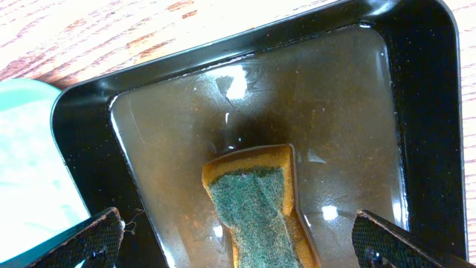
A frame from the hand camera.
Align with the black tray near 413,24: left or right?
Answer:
Right.
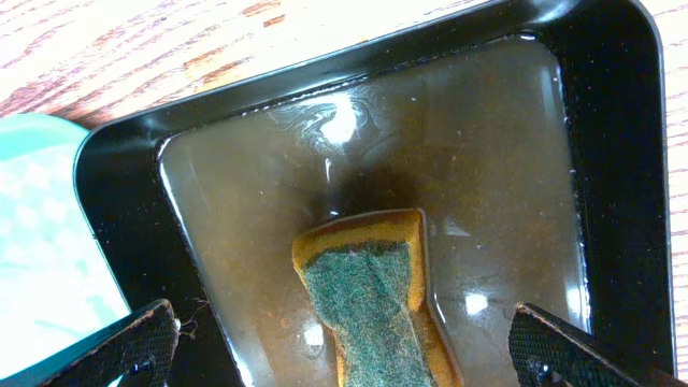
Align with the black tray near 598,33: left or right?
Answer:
Right.
